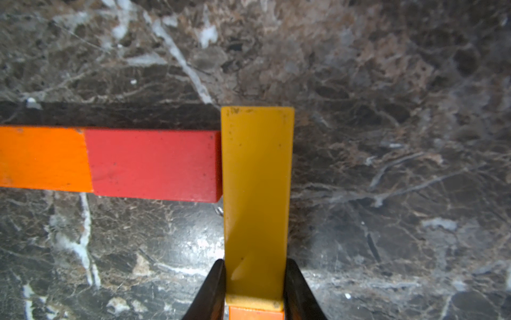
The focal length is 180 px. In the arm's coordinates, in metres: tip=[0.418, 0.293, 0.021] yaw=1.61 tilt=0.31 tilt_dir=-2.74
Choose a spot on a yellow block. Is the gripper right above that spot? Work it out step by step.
Yellow block: at (256, 128)
Going straight down, the gripper lands at: (254, 266)
Offset right in the image ≈ 0.002 m
Offset up in the image ≈ 0.067 m
Image right, in the arm's axes = (cos(yaw), sin(yaw)) = (cos(1.61), sin(1.61)) = (-0.039, 0.999)
Image up, in the arm's axes = (-sin(yaw), cos(yaw)) = (-0.999, -0.039)
Move = offset right * image right + offset up * image up = 0.002 * (-0.039, 0.999) + 0.067 * (-0.999, -0.039) = (-0.067, -0.001) m
Target = tip + move = (0.418, 0.293) + (-0.067, -0.001) = (0.351, 0.292) m
Length of the move = sqrt((-0.067)^2 + (-0.001)^2) = 0.067 m
Lined up (within 0.02 m)? 0.067 >= 0.02, so no
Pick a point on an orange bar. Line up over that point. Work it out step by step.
Orange bar: at (43, 154)
Going straight down, the gripper lands at: (254, 266)
Offset right in the image ≈ -0.099 m
Offset up in the image ≈ 0.056 m
Image right, in the arm's axes = (cos(yaw), sin(yaw)) = (cos(1.61), sin(1.61)) = (-0.039, 0.999)
Image up, in the arm's axes = (-sin(yaw), cos(yaw)) = (-0.999, -0.039)
Move = offset right * image right + offset up * image up = -0.099 * (-0.039, 0.999) + 0.056 * (-0.999, -0.039) = (-0.052, -0.101) m
Target = tip + move = (0.418, 0.293) + (-0.052, -0.101) = (0.366, 0.192) m
Length of the move = sqrt((-0.052)^2 + (-0.101)^2) = 0.114 m
Lined up to begin with (within 0.02 m)? 0.114 >= 0.02, so no
